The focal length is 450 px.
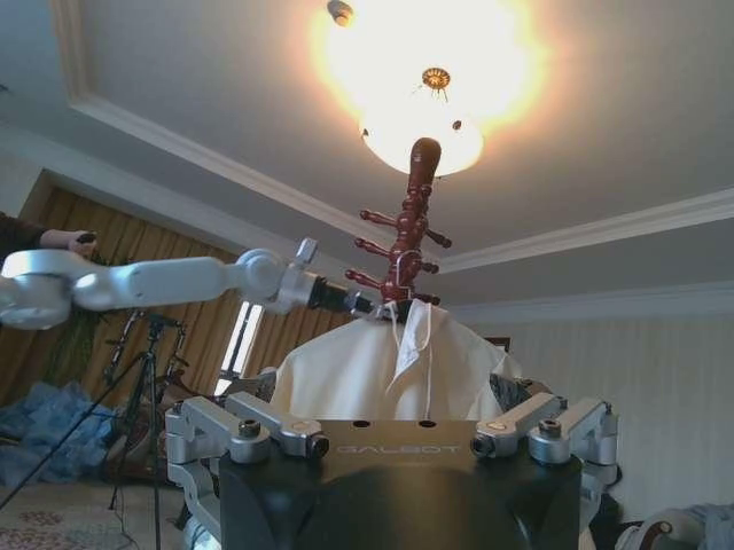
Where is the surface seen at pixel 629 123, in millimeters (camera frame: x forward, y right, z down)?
(2142, 1292, -750)

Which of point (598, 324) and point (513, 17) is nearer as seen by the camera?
point (513, 17)

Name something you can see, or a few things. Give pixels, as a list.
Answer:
- hanging clothes [367,371]

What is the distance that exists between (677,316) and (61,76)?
4.614 meters

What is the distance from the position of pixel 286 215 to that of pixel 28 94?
2.058 meters

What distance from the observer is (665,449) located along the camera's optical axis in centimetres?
318.1

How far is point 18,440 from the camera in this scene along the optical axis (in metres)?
3.010

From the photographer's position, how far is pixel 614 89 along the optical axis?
197.7 centimetres

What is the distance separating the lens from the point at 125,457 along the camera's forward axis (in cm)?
303.9

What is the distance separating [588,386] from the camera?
151.09 inches

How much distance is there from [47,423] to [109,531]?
109.1 centimetres

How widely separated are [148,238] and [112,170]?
775mm

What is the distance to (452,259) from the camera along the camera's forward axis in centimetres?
442.6

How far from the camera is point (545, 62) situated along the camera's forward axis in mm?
1933

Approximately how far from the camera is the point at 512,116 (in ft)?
7.567

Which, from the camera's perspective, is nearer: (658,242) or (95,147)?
(658,242)

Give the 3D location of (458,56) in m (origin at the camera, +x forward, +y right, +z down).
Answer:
(2.022, 0.440, -1.008)

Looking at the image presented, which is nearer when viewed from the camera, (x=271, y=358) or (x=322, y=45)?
(x=322, y=45)
